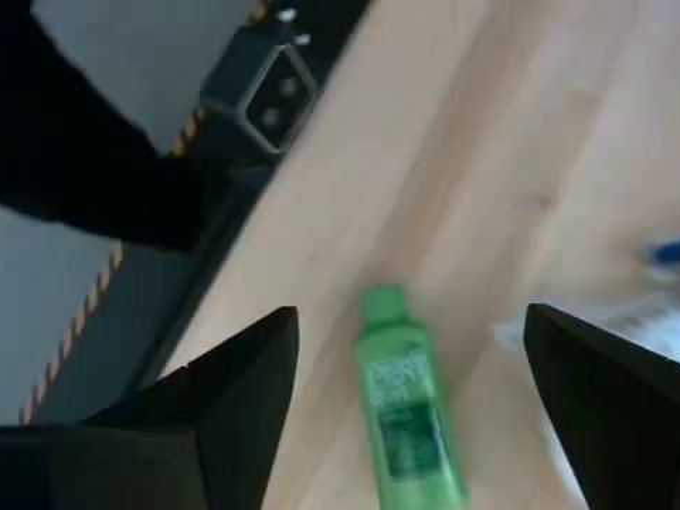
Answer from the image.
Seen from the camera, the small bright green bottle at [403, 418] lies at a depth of 19.1 cm.
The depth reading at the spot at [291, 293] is 24.0 cm.
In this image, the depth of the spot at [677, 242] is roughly 19.5 cm.
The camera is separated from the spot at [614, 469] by 7.2 cm.
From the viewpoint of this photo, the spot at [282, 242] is 24.6 cm away.
